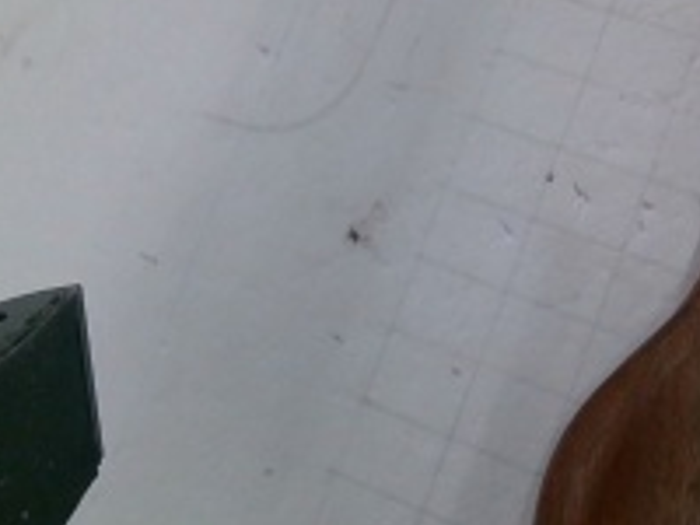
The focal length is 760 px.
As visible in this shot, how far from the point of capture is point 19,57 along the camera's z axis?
0.23 metres

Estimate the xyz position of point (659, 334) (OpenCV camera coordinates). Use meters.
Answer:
(0.073, 0.017, 0.176)

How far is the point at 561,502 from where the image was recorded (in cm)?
17.4

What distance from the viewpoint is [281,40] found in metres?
0.21

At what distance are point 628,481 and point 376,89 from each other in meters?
0.12

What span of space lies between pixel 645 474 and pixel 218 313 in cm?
11.4

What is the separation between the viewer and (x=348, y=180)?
203 millimetres

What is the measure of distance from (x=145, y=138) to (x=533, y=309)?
4.57 inches

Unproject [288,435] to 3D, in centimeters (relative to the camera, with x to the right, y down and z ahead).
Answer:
(-1.6, 4.5, 19.6)

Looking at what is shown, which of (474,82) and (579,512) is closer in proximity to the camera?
(579,512)

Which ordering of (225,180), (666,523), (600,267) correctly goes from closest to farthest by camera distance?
(666,523)
(600,267)
(225,180)

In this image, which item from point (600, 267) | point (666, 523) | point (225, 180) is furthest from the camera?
point (225, 180)

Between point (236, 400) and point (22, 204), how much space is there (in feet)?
0.28

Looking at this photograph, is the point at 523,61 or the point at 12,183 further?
the point at 12,183

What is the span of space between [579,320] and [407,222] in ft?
0.16

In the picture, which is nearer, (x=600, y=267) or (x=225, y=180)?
(x=600, y=267)

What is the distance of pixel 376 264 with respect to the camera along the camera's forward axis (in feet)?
0.65

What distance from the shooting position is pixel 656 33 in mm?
193

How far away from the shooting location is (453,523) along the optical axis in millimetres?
186

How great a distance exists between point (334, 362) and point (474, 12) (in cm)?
10.0

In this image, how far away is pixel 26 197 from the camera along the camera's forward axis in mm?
220

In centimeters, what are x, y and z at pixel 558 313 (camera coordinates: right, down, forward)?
(5.2, 1.3, 18.8)

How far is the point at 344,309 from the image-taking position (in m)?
0.20
